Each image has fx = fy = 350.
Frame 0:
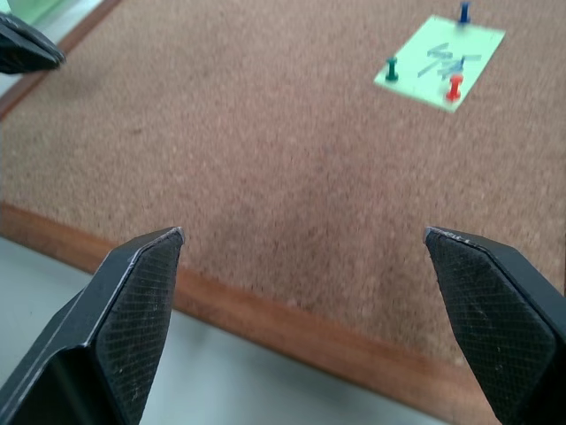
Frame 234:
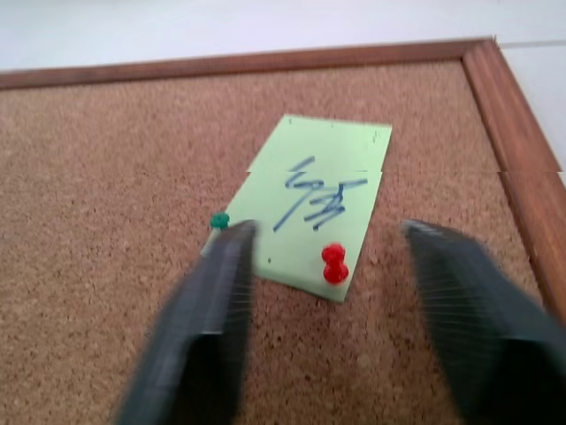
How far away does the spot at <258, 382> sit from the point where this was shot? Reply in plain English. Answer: Judging by eye, the spot at <258, 382> is 0.094 meters from the camera.
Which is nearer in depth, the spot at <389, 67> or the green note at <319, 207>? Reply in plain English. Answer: Of the green note at <319, 207> and the spot at <389, 67>, the one nearer the lens is the green note at <319, 207>.
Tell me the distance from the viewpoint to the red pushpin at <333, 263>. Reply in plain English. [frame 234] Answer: The distance between the lens and the red pushpin at <333, 263> is 0.103 meters.
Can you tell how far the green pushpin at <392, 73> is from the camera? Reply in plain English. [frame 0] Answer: The image puts the green pushpin at <392, 73> at a depth of 0.212 meters.
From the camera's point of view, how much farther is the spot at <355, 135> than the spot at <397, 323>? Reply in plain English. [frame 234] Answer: The front-to-back separation from the spot at <397, 323> back to the spot at <355, 135> is 0.049 meters.
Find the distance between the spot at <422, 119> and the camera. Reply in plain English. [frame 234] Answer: The image puts the spot at <422, 119> at a depth of 0.150 meters.
